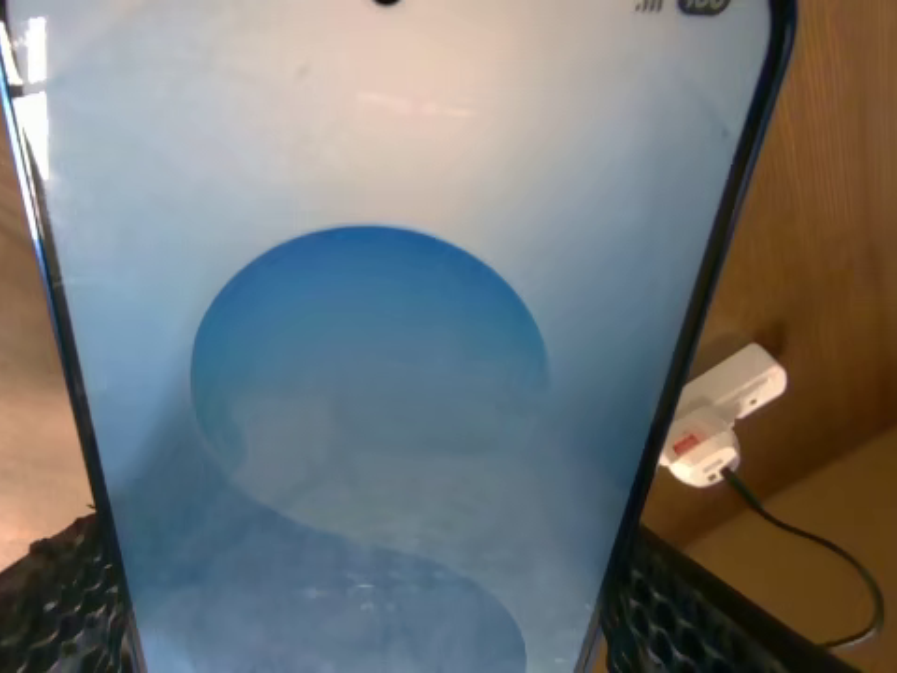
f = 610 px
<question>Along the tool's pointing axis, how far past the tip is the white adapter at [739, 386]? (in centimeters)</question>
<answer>Still 31.1 cm.</answer>
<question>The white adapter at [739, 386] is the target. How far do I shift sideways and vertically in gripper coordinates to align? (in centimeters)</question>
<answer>Move 26.5 cm to the right and 15.3 cm down.</answer>
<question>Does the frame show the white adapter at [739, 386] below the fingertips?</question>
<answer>No.</answer>
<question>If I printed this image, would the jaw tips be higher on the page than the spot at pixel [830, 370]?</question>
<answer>No.</answer>
